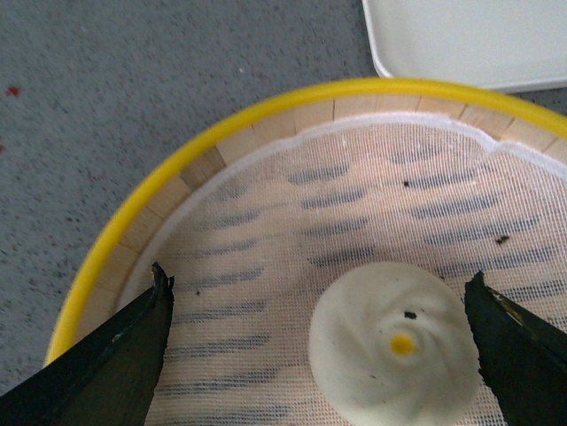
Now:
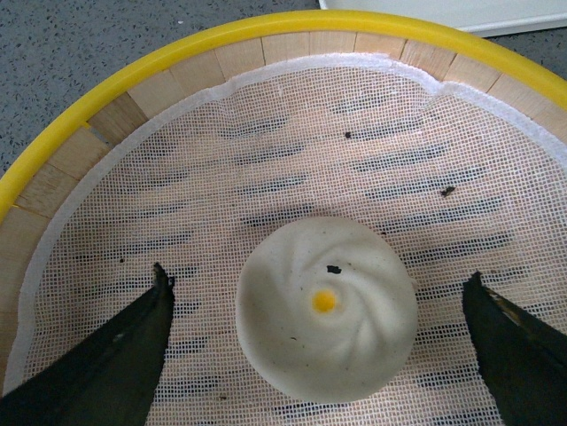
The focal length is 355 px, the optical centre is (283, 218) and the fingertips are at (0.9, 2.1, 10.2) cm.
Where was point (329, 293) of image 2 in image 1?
[407, 337]
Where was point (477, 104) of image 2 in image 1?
[532, 161]
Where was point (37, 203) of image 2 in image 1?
[133, 241]
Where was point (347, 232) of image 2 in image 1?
[417, 280]
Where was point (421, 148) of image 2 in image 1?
[475, 198]
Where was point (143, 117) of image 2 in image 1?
[223, 164]
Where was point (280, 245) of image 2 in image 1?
[355, 289]
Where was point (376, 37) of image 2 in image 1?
[439, 101]
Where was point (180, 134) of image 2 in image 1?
[251, 179]
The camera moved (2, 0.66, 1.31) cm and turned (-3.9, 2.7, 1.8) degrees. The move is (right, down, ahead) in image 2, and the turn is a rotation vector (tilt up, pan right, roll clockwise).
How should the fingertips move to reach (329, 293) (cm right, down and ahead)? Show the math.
In image 1: (407, 337)
Lens distortion: small
Corrected for the turn = (407, 337) rotated by (3.9, -2.7, -1.8) degrees = (389, 306)
Parallax in x = 389 - 329 = 60 px
Pixels from centre = 389 - 283 = 106 px
Depth = (focal length × move right - pixels from centre × move ahead) / parallax = (355 × 2 - 106 × 1.31) / 60 = (710 - 138.86) / 60 = 571.14 / 60 = 9.5 cm
Right of the camera = (x - centre x) × depth / focal length = (329 - 283) × 9.5 / 355 = 1.2 cm
Down from the camera = (y - centre y) × depth / focal length = (293 - 218) × 9.5 / 355 = 2.0 cm
Offset = (right, down, depth) - fingertips = (1.2, 2.0, 9.5) - (0.9, 2.1, 10.2) = (0.3, -0.1, -0.7) cm
Between the fingers? yes
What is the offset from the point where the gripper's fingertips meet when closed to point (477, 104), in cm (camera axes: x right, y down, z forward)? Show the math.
In image 1: (532, 161)
Lens distortion: small
Corrected for the turn = (532, 161) rotated by (3.9, -2.7, -1.8) degrees = (509, 131)
Parallax in x = 509 - 477 = 32 px
Pixels from centre = 509 - 283 = 226 px
Depth = (focal length × move right - pixels from centre × move ahead) / parallax = (355 × 2 - 226 × 1.31) / 32 = (710 - 296.06) / 32 = 413.94 / 32 = 12.9 cm
Right of the camera = (x - centre x) × depth / focal length = (477 - 283) × 12.9 / 355 = 7.0 cm
Down from the camera = (y - centre y) × depth / focal length = (104 - 218) × 12.9 / 355 = -4.1 cm
Offset = (right, down, depth) - fingertips = (7.0, -4.1, 12.9) - (0.9, 2.1, 10.2) = (6.1, -6.2, 2.7) cm
Between the fingers? no
